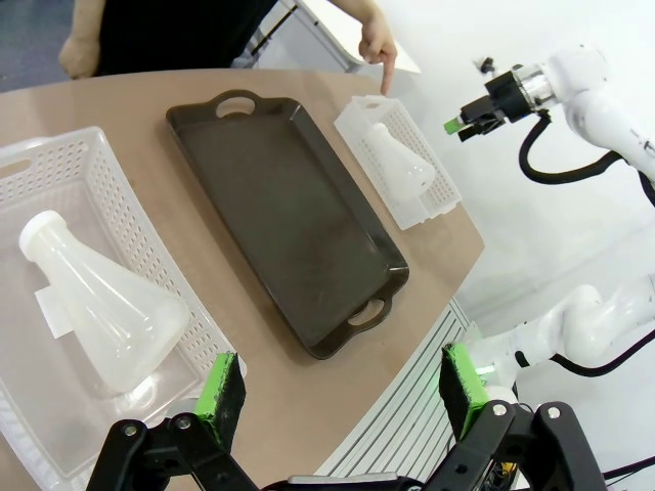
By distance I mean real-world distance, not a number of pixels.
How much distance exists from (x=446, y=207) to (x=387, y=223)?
153 mm

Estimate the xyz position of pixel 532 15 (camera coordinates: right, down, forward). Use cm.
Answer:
(82.1, -93.8, 110.5)

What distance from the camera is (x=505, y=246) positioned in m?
1.529

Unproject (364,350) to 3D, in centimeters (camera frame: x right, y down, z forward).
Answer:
(5.5, 14.5, 52.2)

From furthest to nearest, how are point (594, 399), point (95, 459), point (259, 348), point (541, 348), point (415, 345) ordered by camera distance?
point (594, 399)
point (541, 348)
point (415, 345)
point (259, 348)
point (95, 459)

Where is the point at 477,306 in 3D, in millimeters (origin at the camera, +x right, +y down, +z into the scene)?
(740, 275, 1711)

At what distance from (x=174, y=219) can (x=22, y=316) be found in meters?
0.212

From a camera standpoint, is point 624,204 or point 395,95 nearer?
point 624,204

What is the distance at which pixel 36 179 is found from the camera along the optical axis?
28.8 centimetres

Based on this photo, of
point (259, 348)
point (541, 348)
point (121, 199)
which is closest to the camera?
point (121, 199)

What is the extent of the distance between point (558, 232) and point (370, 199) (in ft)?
3.590

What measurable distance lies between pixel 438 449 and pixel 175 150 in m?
0.779

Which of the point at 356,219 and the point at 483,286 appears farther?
the point at 483,286

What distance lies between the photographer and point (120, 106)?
42.3 cm

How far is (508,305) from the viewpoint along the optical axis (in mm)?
1602

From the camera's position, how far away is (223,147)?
512mm

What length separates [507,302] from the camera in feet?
5.250

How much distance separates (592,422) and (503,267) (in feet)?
2.922

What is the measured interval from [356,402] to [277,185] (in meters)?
0.334

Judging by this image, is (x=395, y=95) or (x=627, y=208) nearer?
(x=627, y=208)

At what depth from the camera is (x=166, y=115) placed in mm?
434

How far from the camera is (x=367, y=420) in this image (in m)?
0.620

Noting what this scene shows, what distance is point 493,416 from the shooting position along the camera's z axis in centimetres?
8.6
